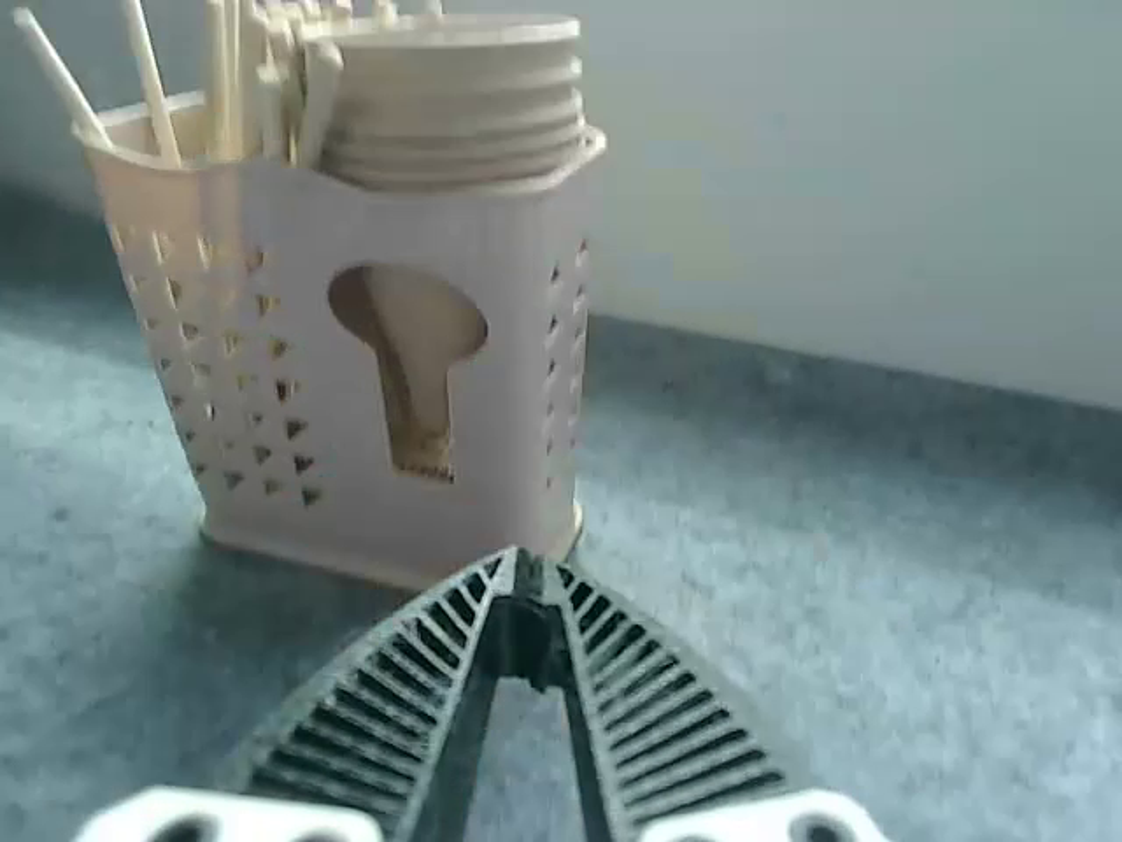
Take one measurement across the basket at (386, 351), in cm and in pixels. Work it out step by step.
Actual span ~ 14.0 cm
Edge pixels: (146, 341), (582, 363)
Apparent span = sqrt((582 - 146)**2 + (363 - 341)**2) = 437 px
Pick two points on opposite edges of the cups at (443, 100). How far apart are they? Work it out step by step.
Actual span ~ 6.4 cm
Edge pixels: (336, 109), (579, 89)
Apparent span = sqrt((579 - 336)**2 + (109 - 89)**2) = 244 px
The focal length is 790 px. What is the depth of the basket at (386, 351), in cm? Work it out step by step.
Distance = focal length * actual span / apparent span = 790 * 14.0 / 437 = 25.3 cm
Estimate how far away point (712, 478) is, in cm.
35.9
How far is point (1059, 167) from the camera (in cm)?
37.3
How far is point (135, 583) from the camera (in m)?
0.285
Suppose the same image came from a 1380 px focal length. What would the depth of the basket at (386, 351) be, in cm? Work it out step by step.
Distance = focal length * actual span / apparent span = 1380 * 14.0 / 437 = 44.2 cm
